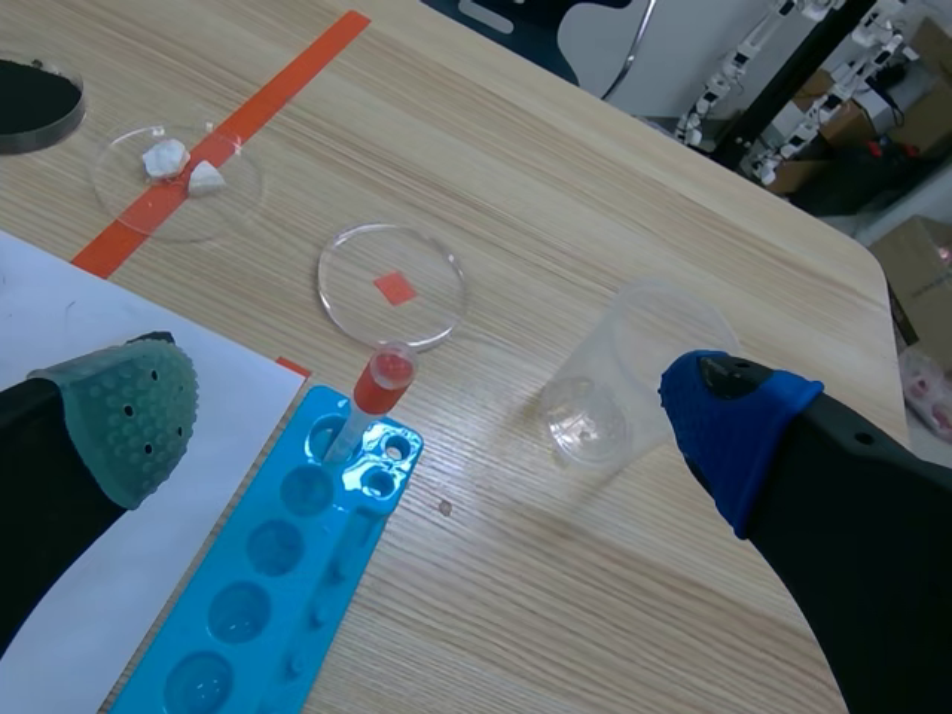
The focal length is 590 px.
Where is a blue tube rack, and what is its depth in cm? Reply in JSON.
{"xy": [240, 647], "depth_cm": 18.1}
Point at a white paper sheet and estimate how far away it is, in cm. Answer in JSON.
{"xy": [61, 313], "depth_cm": 28.3}
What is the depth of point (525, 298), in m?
0.390
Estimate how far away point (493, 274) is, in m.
0.391
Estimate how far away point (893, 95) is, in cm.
183.6
